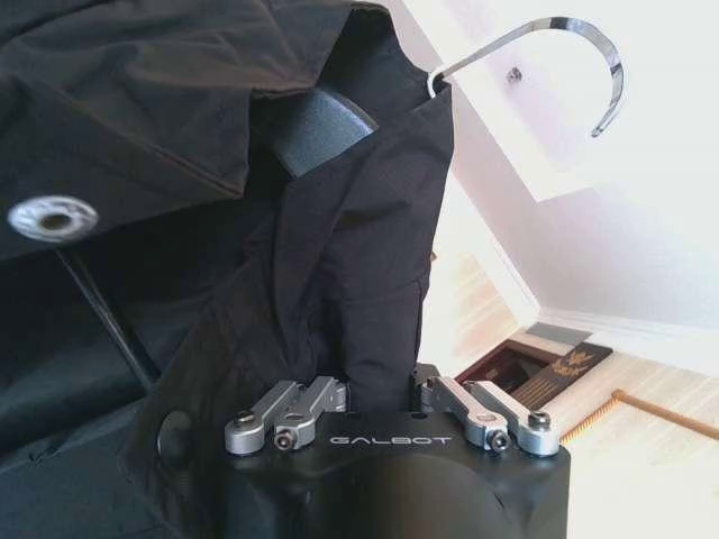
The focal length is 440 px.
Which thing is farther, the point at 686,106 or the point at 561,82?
the point at 561,82

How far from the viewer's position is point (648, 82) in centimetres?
182.3

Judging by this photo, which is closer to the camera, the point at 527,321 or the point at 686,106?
the point at 686,106

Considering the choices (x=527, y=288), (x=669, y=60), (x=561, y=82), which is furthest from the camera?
(x=527, y=288)

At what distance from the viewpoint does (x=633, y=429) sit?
2.055m

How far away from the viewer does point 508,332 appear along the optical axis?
3.907 metres

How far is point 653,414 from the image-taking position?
6.758 ft

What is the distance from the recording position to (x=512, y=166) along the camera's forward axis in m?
2.915

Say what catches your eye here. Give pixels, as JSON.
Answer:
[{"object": "fabric", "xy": [360, 258]}]

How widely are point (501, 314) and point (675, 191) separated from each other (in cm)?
213.5

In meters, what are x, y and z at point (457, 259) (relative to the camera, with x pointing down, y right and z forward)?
(-0.110, 0.908, 3.861)

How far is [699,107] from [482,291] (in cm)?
233.8

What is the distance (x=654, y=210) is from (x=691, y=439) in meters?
1.024

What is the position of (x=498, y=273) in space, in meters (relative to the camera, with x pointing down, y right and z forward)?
(0.009, 1.277, 3.898)

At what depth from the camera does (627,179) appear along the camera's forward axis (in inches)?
82.43

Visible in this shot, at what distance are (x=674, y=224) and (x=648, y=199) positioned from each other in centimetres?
15.7

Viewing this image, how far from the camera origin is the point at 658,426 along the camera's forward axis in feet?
6.481

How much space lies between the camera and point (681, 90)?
1.724 m
